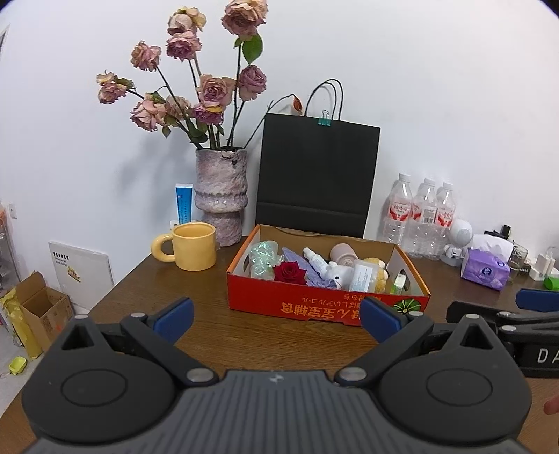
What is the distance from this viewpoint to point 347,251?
55.6 centimetres

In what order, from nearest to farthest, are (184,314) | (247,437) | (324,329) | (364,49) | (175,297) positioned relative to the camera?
(247,437) → (184,314) → (324,329) → (175,297) → (364,49)

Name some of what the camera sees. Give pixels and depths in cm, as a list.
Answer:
- red cardboard box [314, 307]: 39.6 cm
- small white dropper bottle [314, 258]: 55.4 cm

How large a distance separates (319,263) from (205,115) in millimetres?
377

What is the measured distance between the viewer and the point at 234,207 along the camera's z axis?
61.5cm

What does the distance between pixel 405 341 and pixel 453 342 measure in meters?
0.017

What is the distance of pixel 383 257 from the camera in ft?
1.934

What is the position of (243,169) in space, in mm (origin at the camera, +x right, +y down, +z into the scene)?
(-83, -156, 611)

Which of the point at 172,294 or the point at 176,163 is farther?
the point at 176,163

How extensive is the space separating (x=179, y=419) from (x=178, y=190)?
2.134 ft

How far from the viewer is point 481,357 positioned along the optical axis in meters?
0.053

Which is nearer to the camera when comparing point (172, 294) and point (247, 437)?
point (247, 437)

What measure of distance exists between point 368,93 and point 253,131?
0.323 m

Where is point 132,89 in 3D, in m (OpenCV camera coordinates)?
(-0.327, -0.327, 0.456)

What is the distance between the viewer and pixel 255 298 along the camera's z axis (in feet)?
1.323

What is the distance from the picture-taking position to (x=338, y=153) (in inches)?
21.17

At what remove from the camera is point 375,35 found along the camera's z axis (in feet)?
1.695

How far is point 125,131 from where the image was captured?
678 millimetres
